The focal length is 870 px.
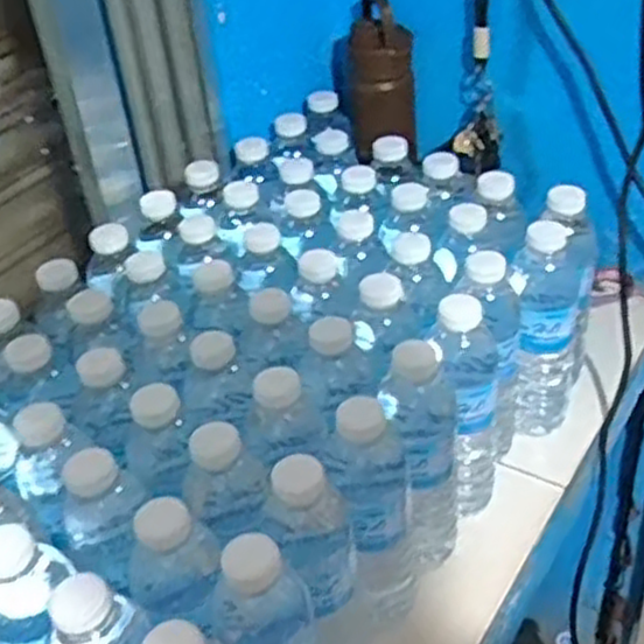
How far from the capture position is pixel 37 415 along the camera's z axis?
59.1 centimetres

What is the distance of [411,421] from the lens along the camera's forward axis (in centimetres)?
61.4

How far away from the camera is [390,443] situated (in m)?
0.612

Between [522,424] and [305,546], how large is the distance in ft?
1.035

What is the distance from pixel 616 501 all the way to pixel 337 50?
69.3 cm

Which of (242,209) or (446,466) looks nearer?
(446,466)

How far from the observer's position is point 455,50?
2.975 feet

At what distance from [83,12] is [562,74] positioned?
0.458 m

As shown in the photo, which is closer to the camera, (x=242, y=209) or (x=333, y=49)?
(x=242, y=209)

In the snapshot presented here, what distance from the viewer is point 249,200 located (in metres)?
0.799

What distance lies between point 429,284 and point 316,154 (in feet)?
0.735

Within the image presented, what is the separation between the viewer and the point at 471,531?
720 millimetres

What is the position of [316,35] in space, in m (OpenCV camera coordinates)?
(-0.006, -0.323, 0.984)

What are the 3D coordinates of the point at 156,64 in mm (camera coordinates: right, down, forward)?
(-167, -260, 883)

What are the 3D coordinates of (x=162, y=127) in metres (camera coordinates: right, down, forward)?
(-0.168, -0.206, 0.926)

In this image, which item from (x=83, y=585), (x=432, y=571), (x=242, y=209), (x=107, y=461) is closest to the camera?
(x=83, y=585)

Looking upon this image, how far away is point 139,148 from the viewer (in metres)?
0.948

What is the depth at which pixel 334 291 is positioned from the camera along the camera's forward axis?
0.707m

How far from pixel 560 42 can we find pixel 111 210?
460mm

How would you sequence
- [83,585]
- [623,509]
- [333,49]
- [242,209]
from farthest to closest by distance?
1. [623,509]
2. [333,49]
3. [242,209]
4. [83,585]

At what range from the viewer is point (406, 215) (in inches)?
30.42

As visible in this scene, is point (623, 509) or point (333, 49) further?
point (623, 509)

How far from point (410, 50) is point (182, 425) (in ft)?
1.688
